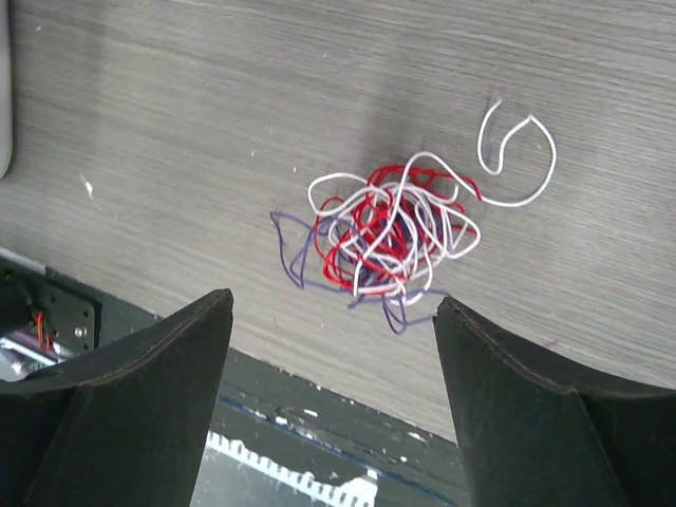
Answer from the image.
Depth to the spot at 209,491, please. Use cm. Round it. 44cm.
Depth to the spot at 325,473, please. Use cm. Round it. 38cm.
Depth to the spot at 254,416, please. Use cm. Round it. 39cm.
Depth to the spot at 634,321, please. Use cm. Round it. 26cm.
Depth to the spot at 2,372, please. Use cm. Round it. 49cm.
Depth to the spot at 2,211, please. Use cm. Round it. 40cm.
